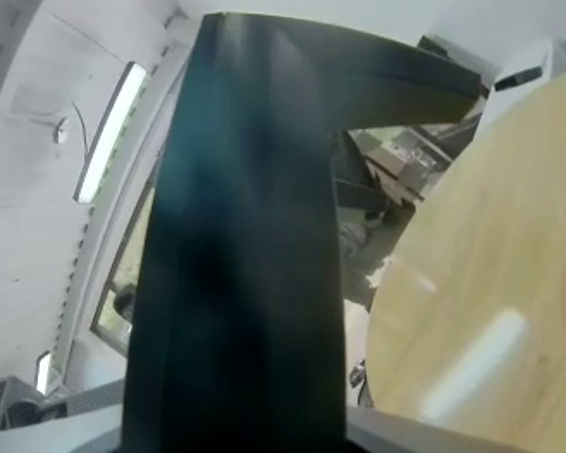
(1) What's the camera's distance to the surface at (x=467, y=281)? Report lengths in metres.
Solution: About 0.29 m.
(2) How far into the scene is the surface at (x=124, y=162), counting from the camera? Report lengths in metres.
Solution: About 2.34 m.
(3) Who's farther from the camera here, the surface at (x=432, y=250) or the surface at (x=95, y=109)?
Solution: The surface at (x=95, y=109).
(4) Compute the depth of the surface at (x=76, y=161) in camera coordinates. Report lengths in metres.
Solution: About 1.87 m.
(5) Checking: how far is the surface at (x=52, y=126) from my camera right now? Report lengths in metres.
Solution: About 1.45 m.
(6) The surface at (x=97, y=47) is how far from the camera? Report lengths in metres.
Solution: About 1.45 m.
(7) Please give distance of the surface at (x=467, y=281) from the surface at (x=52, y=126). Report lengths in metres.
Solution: About 2.41 m.
